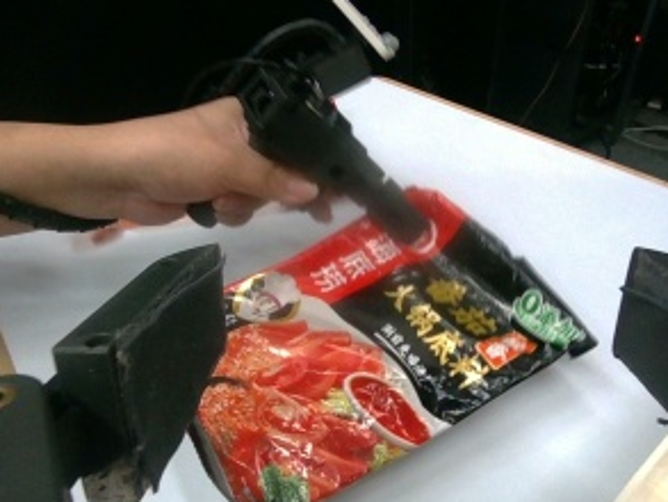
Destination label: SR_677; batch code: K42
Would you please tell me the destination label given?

The destination label is SR_677.

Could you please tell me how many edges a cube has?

Twelve edges

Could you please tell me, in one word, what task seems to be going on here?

Scanning

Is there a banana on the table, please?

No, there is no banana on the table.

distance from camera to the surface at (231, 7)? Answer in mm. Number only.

1306

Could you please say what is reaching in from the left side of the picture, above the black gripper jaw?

A person's hand and arm

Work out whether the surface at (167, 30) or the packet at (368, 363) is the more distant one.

surface at (167, 30)

